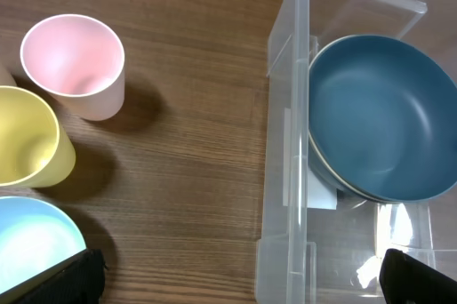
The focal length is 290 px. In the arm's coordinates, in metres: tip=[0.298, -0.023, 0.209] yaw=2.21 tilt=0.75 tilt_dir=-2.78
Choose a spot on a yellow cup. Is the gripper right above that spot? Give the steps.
Yellow cup: at (17, 152)
Going straight down, the gripper lands at: (191, 244)
Gap right in the picture ≈ -0.170 m
Gap up in the picture ≈ 0.084 m
Picture right, in the arm's axes = (cos(yaw), sin(yaw)) = (cos(2.21), sin(2.21)) = (-0.597, 0.803)
Picture up, in the arm's axes = (-sin(yaw), cos(yaw)) = (-0.803, -0.597)
Move = gap right × picture right + gap up × picture up = -0.170 × (-0.597, 0.803) + 0.084 × (-0.803, -0.597) = (0.034, -0.187) m
Target = tip + move = (0.298, -0.023) + (0.034, -0.187) = (0.332, -0.210) m
Length of the move = √(0.034² + (-0.187)²) = 0.190 m
Lined up (within 0.02 m)? 0.190 ≥ 0.02, so no
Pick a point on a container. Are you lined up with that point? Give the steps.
Container: at (324, 245)
Going straight down, the gripper lands at: (191, 244)
Gap right in the picture ≈ 0.155 m
Gap up in the picture ≈ -0.002 m
Picture right, in the arm's axes = (cos(yaw), sin(yaw)) = (cos(2.21), sin(2.21)) = (-0.597, 0.803)
Picture up, in the arm's axes = (-sin(yaw), cos(yaw)) = (-0.803, -0.597)
Move = gap right × picture right + gap up × picture up = 0.155 × (-0.597, 0.803) + (-0.002) × (-0.803, -0.597) = (-0.091, 0.126) m
Target = tip + move = (0.298, -0.023) + (-0.091, 0.126) = (0.207, 0.103) m
Length of the move = √((-0.091)² + 0.126²) = 0.155 m
Lined up (within 0.02 m)? 0.155 ≥ 0.02, so no
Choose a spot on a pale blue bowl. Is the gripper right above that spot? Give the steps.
Pale blue bowl: at (21, 236)
Going straight down, the gripper lands at: (191, 244)
Gap right in the picture ≈ -0.156 m
Gap up in the picture ≈ 0.006 m
Picture right, in the arm's axes = (cos(yaw), sin(yaw)) = (cos(2.21), sin(2.21)) = (-0.597, 0.803)
Picture up, in the arm's axes = (-sin(yaw), cos(yaw)) = (-0.803, -0.597)
Move = gap right × picture right + gap up × picture up = -0.156 × (-0.597, 0.803) + 0.006 × (-0.803, -0.597) = (0.088, -0.129) m
Target = tip + move = (0.298, -0.023) + (0.088, -0.129) = (0.386, -0.152) m
Length of the move = √(0.088² + (-0.129)²) = 0.156 m
Lined up (within 0.02 m)? 0.156 ≥ 0.02, so no
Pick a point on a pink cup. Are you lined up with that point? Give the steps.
Pink cup: at (72, 52)
Going straight down, the gripper lands at: (191, 244)
Gap right in the picture ≈ -0.125 m
Gap up in the picture ≈ 0.176 m
Picture right, in the arm's axes = (cos(yaw), sin(yaw)) = (cos(2.21), sin(2.21)) = (-0.597, 0.803)
Picture up, in the arm's axes = (-sin(yaw), cos(yaw)) = (-0.803, -0.597)
Move = gap right × picture right + gap up × picture up = -0.125 × (-0.597, 0.803) + 0.176 × (-0.803, -0.597) = (-0.067, -0.205) m
Target = tip + move = (0.298, -0.023) + (-0.067, -0.205) = (0.231, -0.228) m
Length of the move = √((-0.067)² + (-0.205)²) = 0.216 m
Lined up (within 0.02 m)? 0.216 ≥ 0.02, so no
